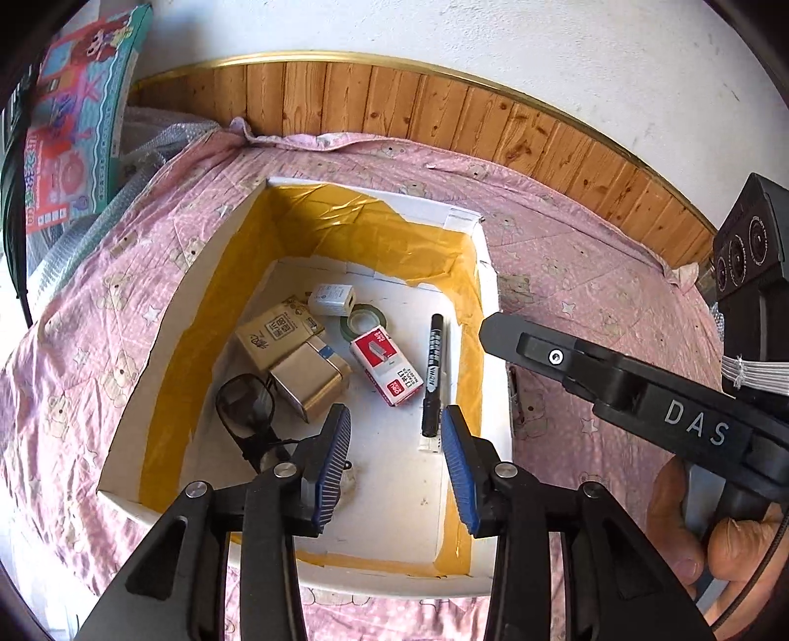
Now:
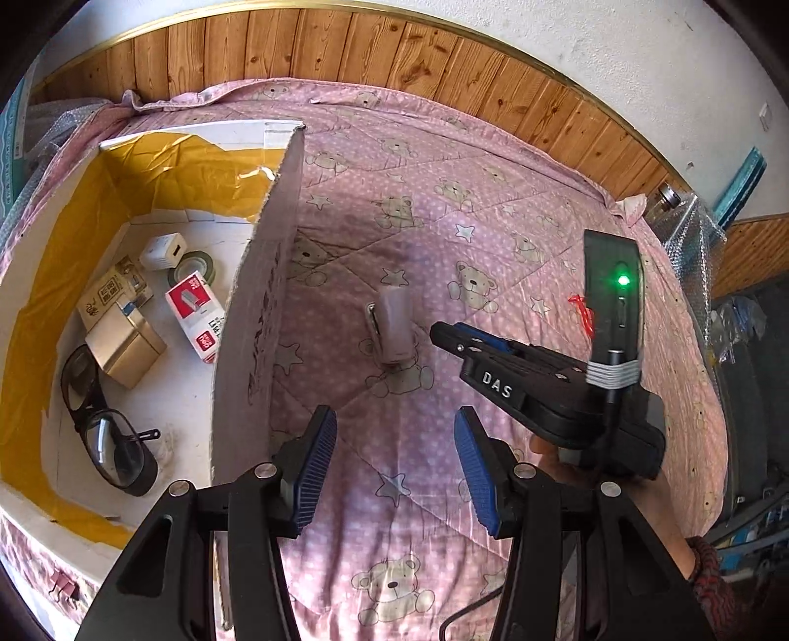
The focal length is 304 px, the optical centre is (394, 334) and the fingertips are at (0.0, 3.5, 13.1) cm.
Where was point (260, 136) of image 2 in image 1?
[442, 218]
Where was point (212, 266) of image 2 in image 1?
[385, 321]
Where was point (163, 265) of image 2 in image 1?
[339, 312]
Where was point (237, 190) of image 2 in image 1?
[406, 257]
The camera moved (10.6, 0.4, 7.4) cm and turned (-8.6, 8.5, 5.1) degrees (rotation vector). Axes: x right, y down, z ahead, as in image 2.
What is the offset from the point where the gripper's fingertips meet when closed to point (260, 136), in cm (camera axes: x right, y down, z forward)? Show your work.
In image 1: (442, 218)
Lens distortion: too large to triangulate
Depth ≈ 19.4 cm
Right of the camera ≈ -11.1 cm
Down from the camera ≈ -16.4 cm
Offset = (right, down, depth) - fingertips = (-11.1, -16.4, 19.4) - (0.0, 3.5, 13.1) = (-11.1, -19.9, 6.3) cm
Between the fingers? no
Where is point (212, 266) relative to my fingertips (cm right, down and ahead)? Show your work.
In image 1: (385, 321)
Lens distortion: too large to triangulate
Depth ≈ 23.8 cm
Right of the camera ≈ -16.7 cm
Down from the camera ≈ -6.3 cm
Offset = (right, down, depth) - fingertips = (-16.7, -6.3, 23.8) - (0.0, 3.5, 13.1) = (-16.7, -9.8, 10.7) cm
Between the fingers? no
